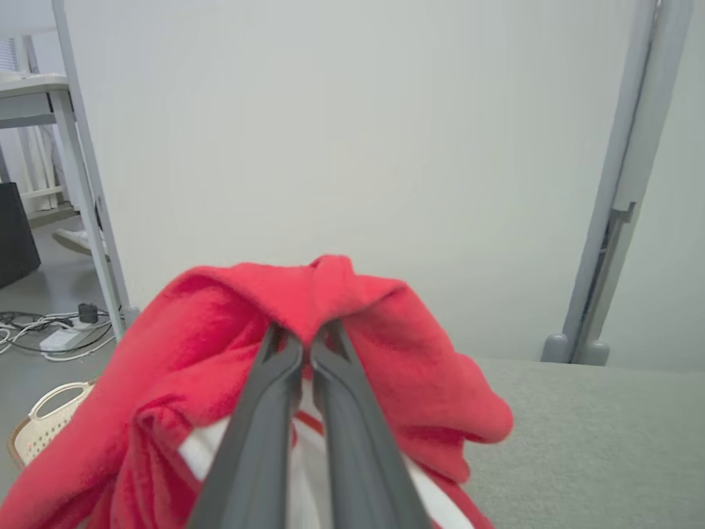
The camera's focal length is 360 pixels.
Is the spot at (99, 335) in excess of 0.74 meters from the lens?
yes
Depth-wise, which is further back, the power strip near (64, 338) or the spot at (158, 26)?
the power strip near (64, 338)
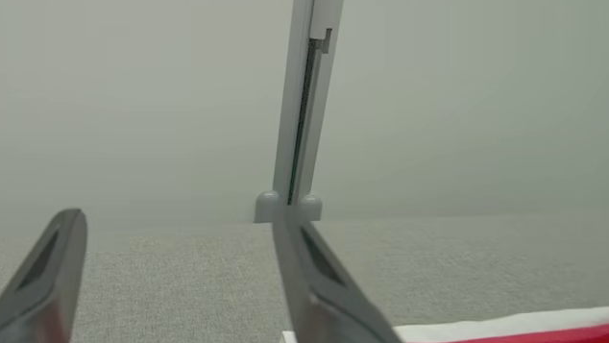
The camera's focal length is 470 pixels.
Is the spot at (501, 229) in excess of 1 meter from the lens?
no
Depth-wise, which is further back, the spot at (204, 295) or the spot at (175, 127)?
the spot at (175, 127)
